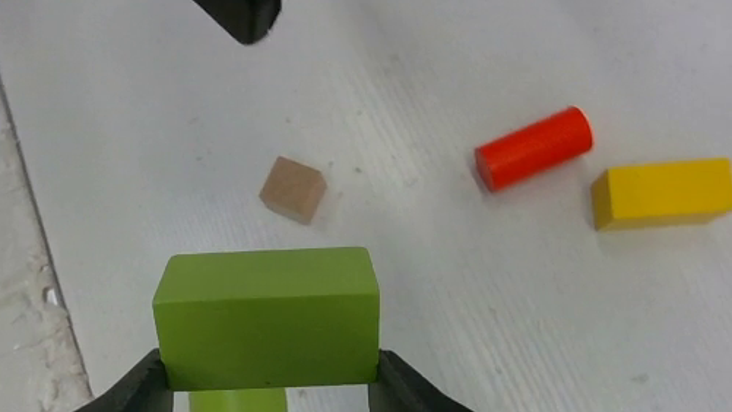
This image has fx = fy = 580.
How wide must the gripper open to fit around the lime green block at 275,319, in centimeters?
Roughly 3.5 cm.
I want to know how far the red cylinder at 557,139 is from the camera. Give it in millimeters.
Roughly 274 mm.
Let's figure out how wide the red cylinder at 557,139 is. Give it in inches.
Roughly 0.9 in.
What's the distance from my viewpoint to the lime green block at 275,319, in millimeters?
Roughly 136 mm.
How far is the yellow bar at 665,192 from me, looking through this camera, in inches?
Roughly 10.2 in.
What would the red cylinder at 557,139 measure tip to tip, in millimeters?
Roughly 53 mm.
